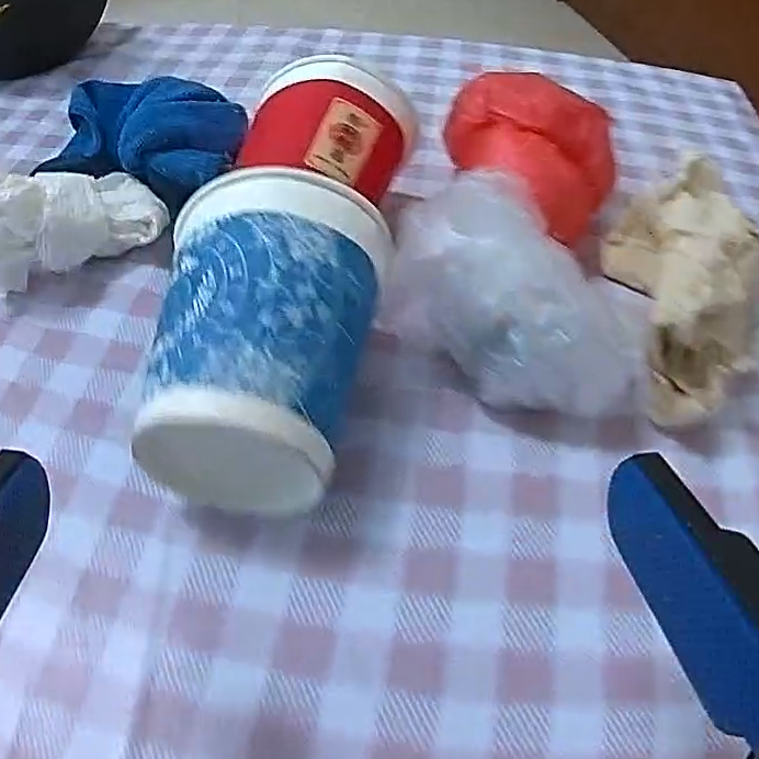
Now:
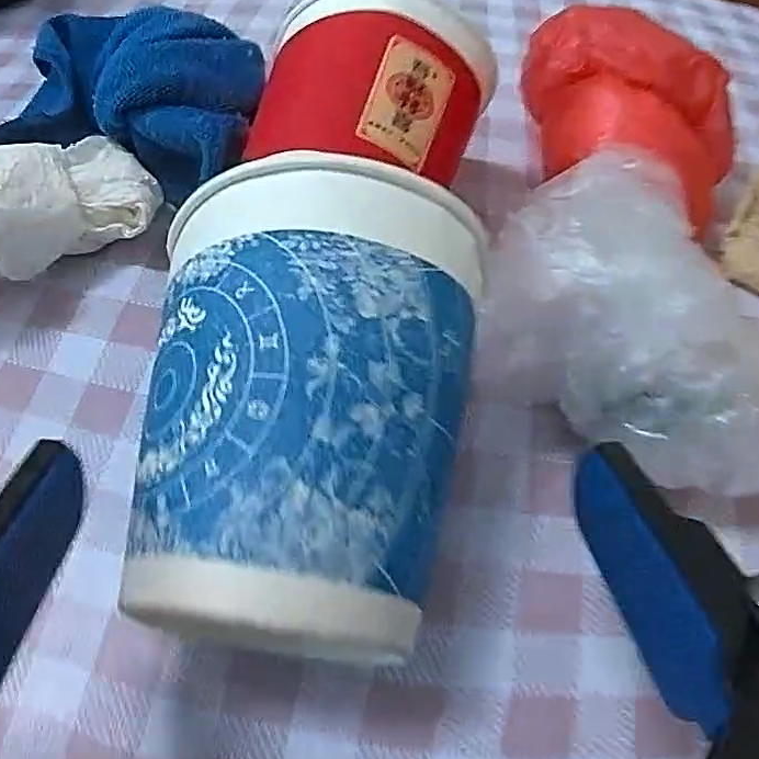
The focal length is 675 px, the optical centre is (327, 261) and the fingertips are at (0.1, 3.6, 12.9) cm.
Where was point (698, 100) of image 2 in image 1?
[579, 140]
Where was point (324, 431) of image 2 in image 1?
[265, 317]
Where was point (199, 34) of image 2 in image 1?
[199, 98]
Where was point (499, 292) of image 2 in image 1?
[397, 266]
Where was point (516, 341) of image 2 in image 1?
[408, 297]
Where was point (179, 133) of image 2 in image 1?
[183, 169]
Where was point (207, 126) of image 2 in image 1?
[203, 163]
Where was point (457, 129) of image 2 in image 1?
[383, 165]
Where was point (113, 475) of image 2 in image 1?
[128, 396]
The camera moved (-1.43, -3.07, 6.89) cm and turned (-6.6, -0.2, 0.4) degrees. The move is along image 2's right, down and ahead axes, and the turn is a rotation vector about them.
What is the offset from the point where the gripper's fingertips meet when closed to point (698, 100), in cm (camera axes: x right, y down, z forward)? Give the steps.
Same point in image 1: (579, 140)
Lens distortion: too large to triangulate
Estimated depth ≈ 19.2 cm
Right of the camera ≈ 12.1 cm
Down from the camera ≈ -5.3 cm
Offset = (right, down, depth) − fingertips = (12.1, -5.3, 19.2) − (0.1, 3.6, 12.9) = (12.0, -8.9, 6.3) cm
Would closing now pinch that exact spot? no
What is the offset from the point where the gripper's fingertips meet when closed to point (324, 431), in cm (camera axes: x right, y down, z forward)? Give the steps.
Same point in image 1: (265, 317)
Lens distortion: small
Without the rotation = (265, 317) rotated by (6.6, 0.2, -0.4) degrees = (268, 240)
Disparity in y = 240 − 431 = -191 px
Pixels from centre = 240 − 261 = -21 px
Depth = (focal length × move down − pixels from centre × move ahead) / disparity = (675 × (-3.07) − (-21) × 6.89) / (-191) = (-2072.25 − (-144.69)) / (-191) = -1927.56 / (-191) = 10.1 cm
Right of the camera = (x − centre x) × depth / focal length = (324 − 327) × 10.1 / 675 = 0.0 cm
Down from the camera = (y − centre y) × depth / focal length = (431 − 261) × 10.1 / 675 = 2.5 cm
Offset = (right, down, depth) − fingertips = (0.0, 2.5, 10.1) − (0.1, 3.6, 12.9) = (-0.1, -1.1, -2.8) cm
Would closing now pinch that exact spot? maybe
